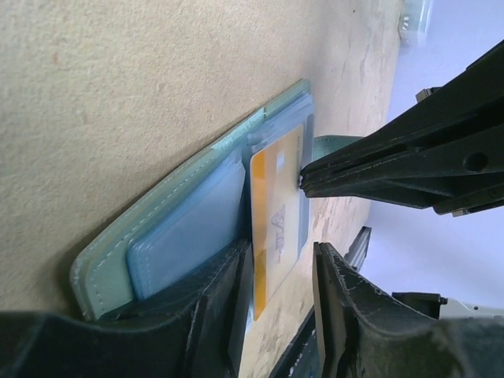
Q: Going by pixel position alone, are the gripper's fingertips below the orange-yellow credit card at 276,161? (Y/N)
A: Y
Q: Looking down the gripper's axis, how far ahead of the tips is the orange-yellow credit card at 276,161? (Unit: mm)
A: 28
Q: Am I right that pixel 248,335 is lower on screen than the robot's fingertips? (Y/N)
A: Y
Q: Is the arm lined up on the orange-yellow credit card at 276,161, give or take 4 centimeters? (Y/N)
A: Y
